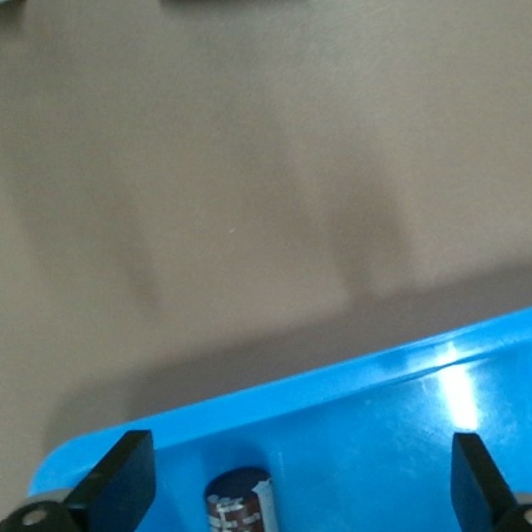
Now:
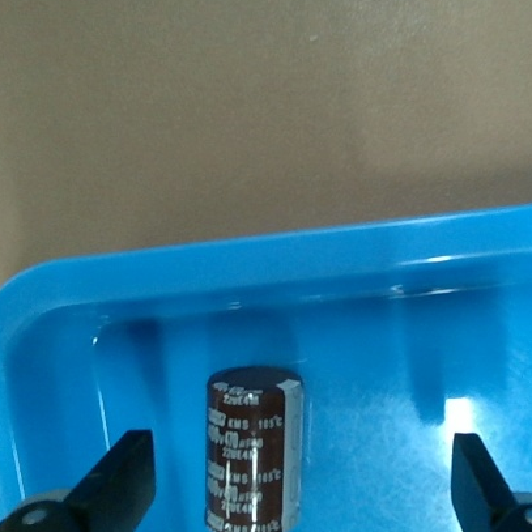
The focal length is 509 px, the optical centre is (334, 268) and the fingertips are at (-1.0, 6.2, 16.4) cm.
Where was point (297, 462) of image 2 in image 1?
out of view
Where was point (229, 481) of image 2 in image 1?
out of view
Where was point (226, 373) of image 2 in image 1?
[217, 481]
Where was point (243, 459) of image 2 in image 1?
out of view
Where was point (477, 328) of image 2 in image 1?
[390, 416]
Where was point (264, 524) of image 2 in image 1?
out of view
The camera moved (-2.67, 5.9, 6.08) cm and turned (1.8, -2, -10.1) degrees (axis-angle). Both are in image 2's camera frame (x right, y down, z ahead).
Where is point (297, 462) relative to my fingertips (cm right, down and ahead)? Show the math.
Match in image 1: out of view, so can't triangulate
Depth by eye ≈ 15.5 cm
Right of the camera = (x - centre x) × depth / focal length = (297 - 334) × 15.5 / 509 = -1.1 cm
Down from the camera = (y - centre y) × depth / focal length = (462 - 268) × 15.5 / 509 = 5.9 cm
From the fingertips = (right, down, depth) - fingertips = (-1.1, 5.9, 15.5) - (-1.0, 6.2, 16.4) = (-0.1, -0.3, -0.9) cm
Would the fingertips close on that exact spot? yes
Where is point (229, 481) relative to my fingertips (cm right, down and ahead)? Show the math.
Match in image 1: out of view, so can't triangulate
Depth by eye ≈ 14.9 cm
Right of the camera = (x - centre x) × depth / focal length = (229 - 334) × 14.9 / 509 = -3.1 cm
Down from the camera = (y - centre y) × depth / focal length = (481 - 268) × 14.9 / 509 = 6.2 cm
From the fingertips = (right, down, depth) - fingertips = (-3.1, 6.2, 14.9) - (-1.0, 6.2, 16.4) = (-2.1, 0.0, -1.5) cm
Would the fingertips close on that exact spot? maybe
